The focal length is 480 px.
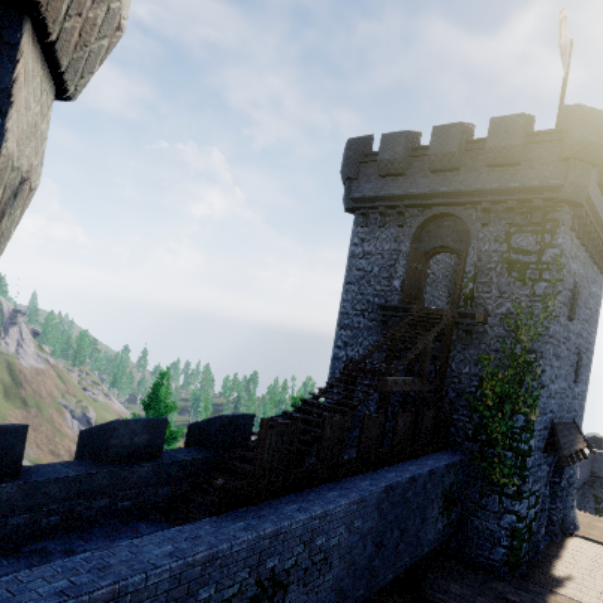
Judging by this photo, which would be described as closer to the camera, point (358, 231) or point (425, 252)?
point (425, 252)

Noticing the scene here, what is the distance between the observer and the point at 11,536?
892 cm

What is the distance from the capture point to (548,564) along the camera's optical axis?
17.3 metres

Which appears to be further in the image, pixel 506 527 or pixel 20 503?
pixel 506 527

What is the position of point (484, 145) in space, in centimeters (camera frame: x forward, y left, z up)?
(1884, -736, 613)

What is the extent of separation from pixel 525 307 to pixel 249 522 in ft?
43.8

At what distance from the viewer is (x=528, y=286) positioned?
17102mm

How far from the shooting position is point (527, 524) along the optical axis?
54.7 ft

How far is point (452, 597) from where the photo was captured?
13.8 meters

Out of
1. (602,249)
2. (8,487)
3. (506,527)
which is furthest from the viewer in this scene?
(602,249)

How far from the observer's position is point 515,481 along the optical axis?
1607 cm

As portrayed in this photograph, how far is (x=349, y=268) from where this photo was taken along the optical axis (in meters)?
23.1

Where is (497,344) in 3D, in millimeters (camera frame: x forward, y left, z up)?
(17487, -7617, -1684)

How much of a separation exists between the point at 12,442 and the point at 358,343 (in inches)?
590

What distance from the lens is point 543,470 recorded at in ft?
58.3

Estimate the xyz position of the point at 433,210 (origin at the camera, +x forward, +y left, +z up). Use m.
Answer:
(20.43, -5.78, 3.87)

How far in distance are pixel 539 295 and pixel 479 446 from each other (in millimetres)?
6156

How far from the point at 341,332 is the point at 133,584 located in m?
17.2

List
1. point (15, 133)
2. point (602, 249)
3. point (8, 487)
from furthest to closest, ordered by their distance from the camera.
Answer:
1. point (602, 249)
2. point (8, 487)
3. point (15, 133)

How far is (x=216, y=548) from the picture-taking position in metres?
7.21

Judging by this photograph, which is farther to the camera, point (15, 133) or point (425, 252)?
point (425, 252)

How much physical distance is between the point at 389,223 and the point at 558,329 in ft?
28.7

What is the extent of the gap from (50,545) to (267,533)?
12.9 feet
